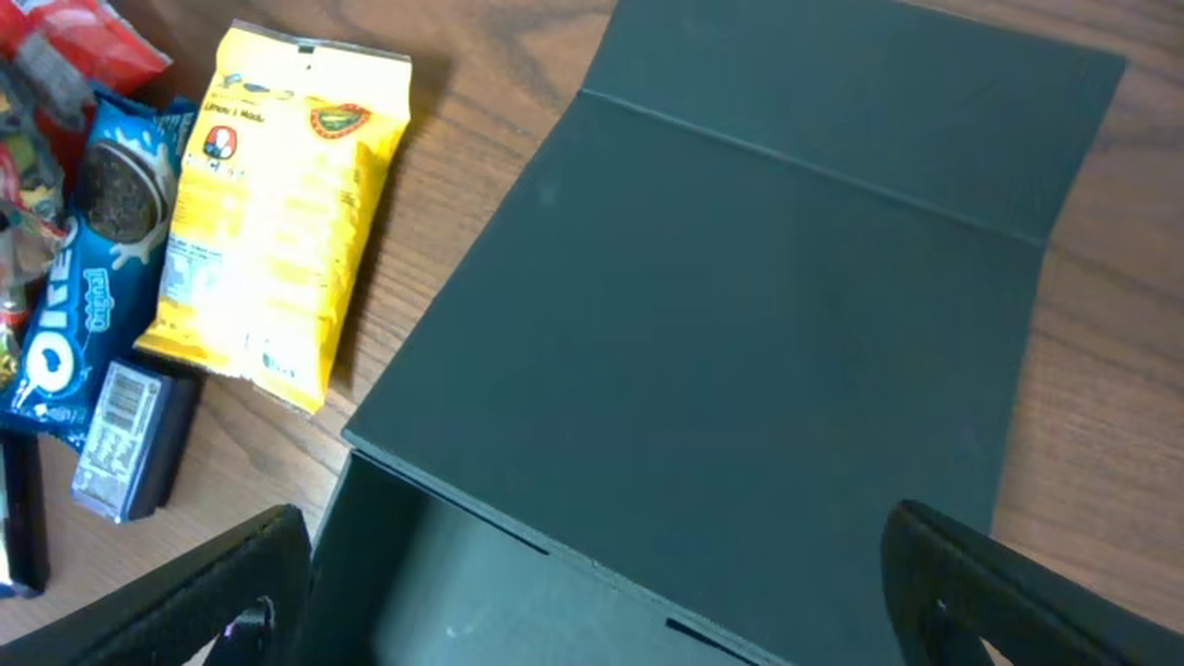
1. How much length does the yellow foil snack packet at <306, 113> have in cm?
16.8
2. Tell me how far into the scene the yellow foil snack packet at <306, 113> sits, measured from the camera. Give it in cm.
27.9
